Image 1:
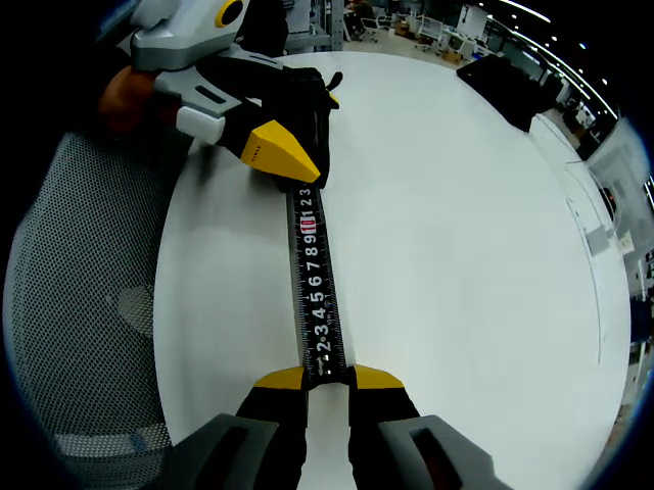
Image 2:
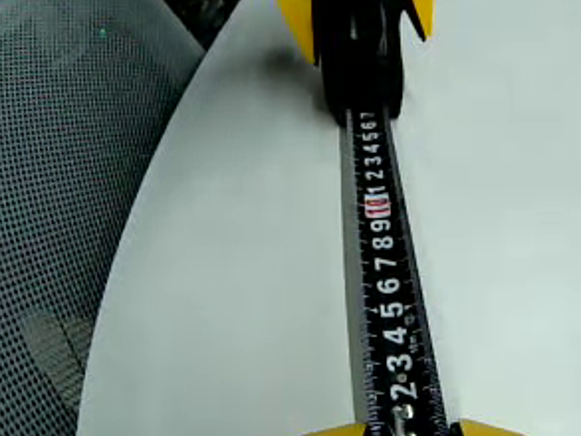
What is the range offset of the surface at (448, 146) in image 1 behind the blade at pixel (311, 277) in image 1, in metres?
The gap is 0.068 meters.
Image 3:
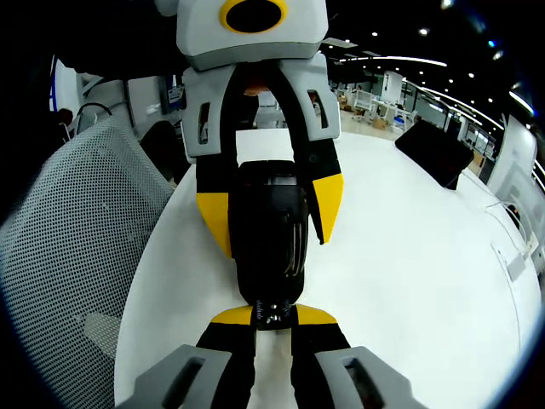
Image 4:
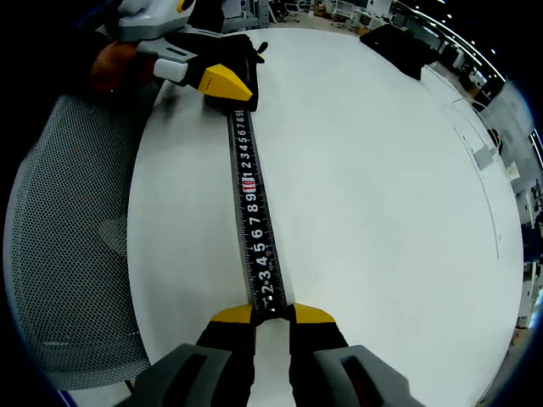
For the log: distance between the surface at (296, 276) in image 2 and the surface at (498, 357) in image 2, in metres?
My estimate is 0.086 meters.
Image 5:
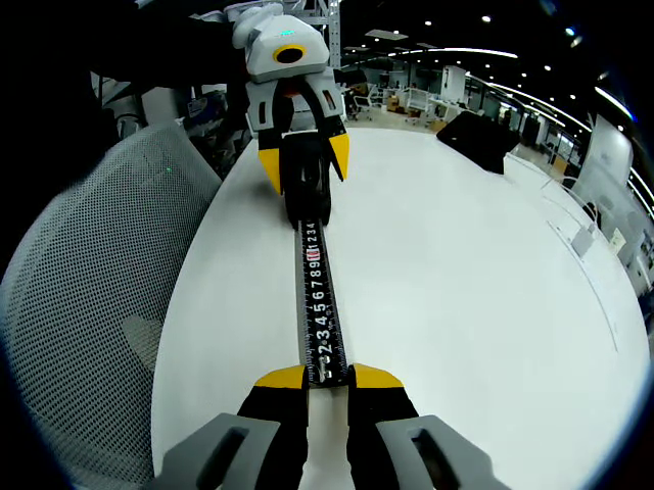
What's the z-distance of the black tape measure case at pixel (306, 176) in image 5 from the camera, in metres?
0.190 meters, roughly.
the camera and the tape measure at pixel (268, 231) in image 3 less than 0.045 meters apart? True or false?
False
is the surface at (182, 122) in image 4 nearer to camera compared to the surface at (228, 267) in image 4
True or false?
False
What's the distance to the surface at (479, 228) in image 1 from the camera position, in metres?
Roughly 0.158 meters from the viewpoint.
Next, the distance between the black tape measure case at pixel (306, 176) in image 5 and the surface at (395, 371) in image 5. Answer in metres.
Around 0.177 meters, point to point.
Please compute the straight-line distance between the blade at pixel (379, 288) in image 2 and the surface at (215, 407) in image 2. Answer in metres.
Around 0.076 meters, point to point.
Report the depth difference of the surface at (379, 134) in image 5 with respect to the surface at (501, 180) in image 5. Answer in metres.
The gap is 0.108 meters.
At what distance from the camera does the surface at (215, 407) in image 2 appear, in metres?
I'd estimate 0.143 meters.
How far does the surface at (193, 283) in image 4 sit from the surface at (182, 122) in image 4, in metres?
Estimated: 0.174 meters.
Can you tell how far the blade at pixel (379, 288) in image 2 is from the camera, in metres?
Estimated at 0.148 meters.
